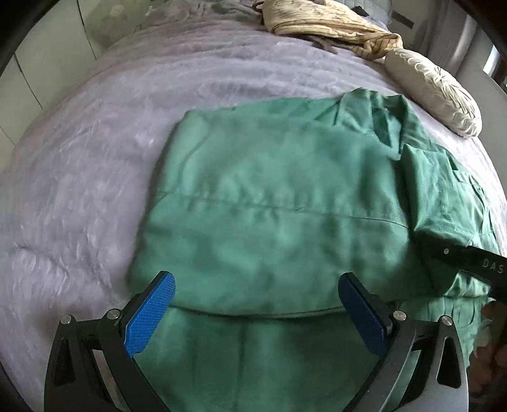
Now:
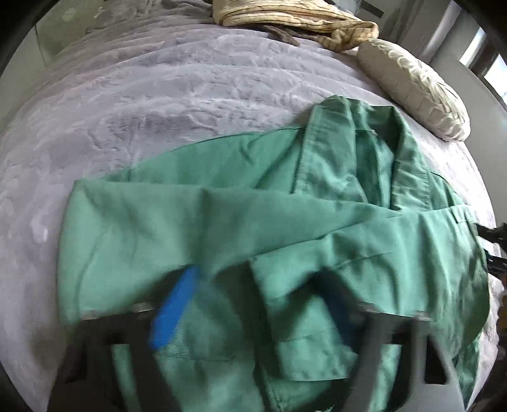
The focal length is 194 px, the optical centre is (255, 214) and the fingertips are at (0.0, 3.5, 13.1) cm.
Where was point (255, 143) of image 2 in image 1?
[311, 102]
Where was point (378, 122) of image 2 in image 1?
[391, 105]
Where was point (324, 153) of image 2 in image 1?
[351, 112]
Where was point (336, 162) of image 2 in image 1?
[360, 119]
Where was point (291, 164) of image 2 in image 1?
[332, 115]
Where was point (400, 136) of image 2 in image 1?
[405, 114]
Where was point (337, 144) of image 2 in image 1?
[360, 109]
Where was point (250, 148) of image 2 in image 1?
[309, 104]
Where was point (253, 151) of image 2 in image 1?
[310, 105]
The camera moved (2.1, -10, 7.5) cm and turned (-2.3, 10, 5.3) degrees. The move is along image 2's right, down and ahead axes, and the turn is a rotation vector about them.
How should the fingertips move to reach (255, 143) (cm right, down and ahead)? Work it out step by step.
Same point in image 1: (311, 102)
Lens distortion: too large to triangulate
Depth by eye: about 13.9 cm
Right of the camera: about 0.0 cm
Down from the camera: about -5.3 cm
From the fingertips = (right, down, depth) - fingertips = (0.0, -5.3, 13.9) - (0.0, 3.5, 13.1) = (0.0, -8.8, 0.8) cm
Is that point where the fingertips would close? no
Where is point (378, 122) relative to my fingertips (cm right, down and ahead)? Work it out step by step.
Same point in image 1: (391, 105)
Lens distortion: too large to triangulate
Depth by eye: about 16.9 cm
Right of the camera: about 14.1 cm
Down from the camera: about -10.4 cm
From the fingertips = (right, down, depth) - fingertips = (14.1, -10.4, 16.9) - (0.0, 3.5, 13.1) = (14.1, -13.9, 3.8) cm
Is that point where the fingertips would close? no
